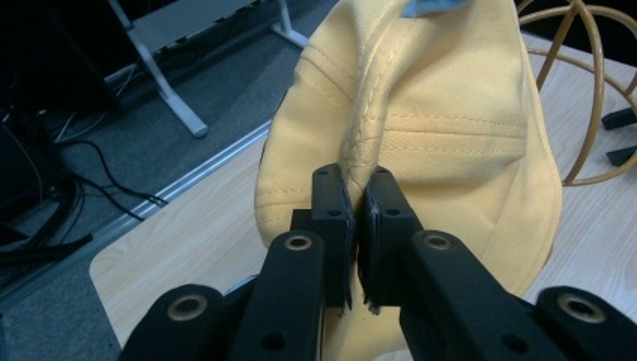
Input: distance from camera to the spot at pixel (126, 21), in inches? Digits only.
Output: 52.9
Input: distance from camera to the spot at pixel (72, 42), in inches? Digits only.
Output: 49.4
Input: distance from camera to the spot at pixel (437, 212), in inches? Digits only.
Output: 5.5
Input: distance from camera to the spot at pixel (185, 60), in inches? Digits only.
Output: 73.3
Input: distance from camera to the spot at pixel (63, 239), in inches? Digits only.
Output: 48.2
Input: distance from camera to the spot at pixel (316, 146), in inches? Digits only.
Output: 6.1
